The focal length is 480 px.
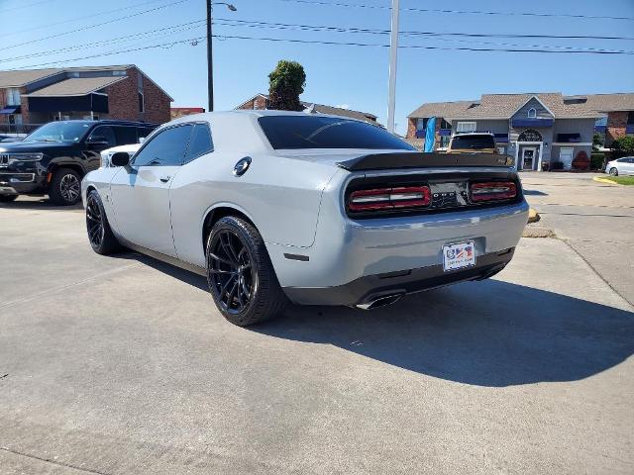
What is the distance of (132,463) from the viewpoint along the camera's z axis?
1907 mm

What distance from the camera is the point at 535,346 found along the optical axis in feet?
10.1

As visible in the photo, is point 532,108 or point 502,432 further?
point 532,108

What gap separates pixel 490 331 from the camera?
335 centimetres

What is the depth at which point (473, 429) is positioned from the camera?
2.16 metres

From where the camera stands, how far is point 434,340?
3.15m

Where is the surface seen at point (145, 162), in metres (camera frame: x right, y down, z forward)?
(-1.58, -0.69, 4.44)

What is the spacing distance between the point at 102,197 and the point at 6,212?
210 inches

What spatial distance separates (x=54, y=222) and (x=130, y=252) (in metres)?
3.05

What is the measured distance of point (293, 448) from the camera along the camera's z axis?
2014 millimetres

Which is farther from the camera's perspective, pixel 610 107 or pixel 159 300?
pixel 610 107

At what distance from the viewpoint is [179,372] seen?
2680mm

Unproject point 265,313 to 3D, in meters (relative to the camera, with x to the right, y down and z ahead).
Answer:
(-0.34, 0.50, 3.19)

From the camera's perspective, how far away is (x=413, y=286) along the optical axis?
9.33 feet

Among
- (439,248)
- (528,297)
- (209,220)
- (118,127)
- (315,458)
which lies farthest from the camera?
(118,127)

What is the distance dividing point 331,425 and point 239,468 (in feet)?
1.57

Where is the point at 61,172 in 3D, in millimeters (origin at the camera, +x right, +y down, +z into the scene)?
(-5191, -1320, 9852)

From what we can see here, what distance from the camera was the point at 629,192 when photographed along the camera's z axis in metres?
16.3

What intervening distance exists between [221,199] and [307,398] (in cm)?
152

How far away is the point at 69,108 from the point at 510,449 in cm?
4801

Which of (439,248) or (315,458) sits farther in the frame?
(439,248)

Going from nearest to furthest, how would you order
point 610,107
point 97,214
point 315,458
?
point 315,458 → point 97,214 → point 610,107

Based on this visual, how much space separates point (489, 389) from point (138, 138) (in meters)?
10.3
